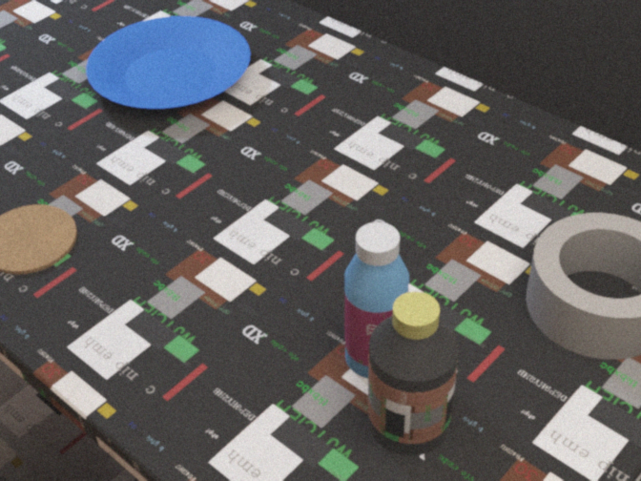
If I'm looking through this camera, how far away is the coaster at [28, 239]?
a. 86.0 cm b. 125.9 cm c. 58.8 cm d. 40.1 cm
a
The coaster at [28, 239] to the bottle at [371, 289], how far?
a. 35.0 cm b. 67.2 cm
a
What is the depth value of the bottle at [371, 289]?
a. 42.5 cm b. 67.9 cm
b
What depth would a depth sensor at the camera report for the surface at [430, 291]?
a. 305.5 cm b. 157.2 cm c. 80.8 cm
c
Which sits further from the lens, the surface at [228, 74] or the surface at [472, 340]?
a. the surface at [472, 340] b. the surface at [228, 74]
b
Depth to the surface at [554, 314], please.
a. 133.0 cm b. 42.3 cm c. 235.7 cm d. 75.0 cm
d
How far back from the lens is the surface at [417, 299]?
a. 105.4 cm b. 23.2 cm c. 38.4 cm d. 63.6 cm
d
